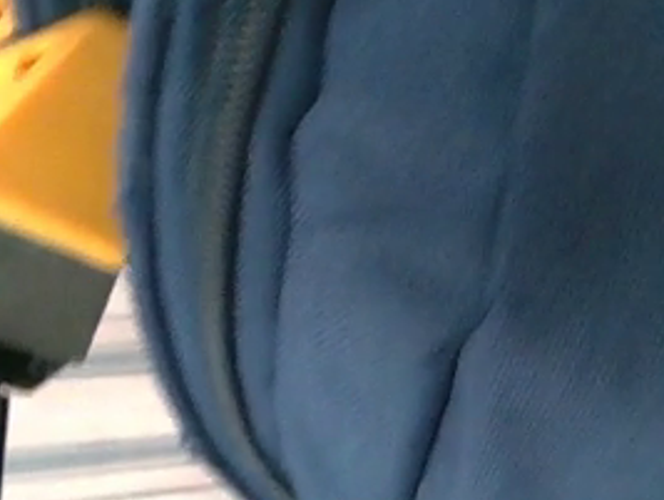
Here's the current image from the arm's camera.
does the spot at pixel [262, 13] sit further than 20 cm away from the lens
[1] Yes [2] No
2
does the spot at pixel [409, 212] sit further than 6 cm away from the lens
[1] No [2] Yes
2
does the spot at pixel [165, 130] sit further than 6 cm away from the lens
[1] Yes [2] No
1
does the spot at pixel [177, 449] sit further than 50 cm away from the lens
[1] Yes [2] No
1
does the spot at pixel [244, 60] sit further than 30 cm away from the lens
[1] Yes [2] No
2
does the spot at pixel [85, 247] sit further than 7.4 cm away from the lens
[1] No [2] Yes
2
